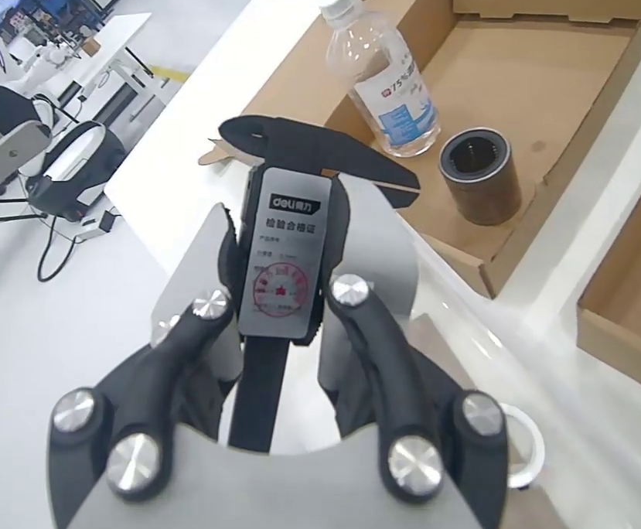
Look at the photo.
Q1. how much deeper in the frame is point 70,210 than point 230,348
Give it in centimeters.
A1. 211.9 centimeters

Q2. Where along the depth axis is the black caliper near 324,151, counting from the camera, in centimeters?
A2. 11.8 centimeters

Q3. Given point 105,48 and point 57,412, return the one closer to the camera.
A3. point 57,412

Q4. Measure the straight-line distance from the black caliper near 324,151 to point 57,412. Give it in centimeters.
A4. 9.7 centimeters

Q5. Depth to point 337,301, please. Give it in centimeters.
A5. 8.7 centimeters

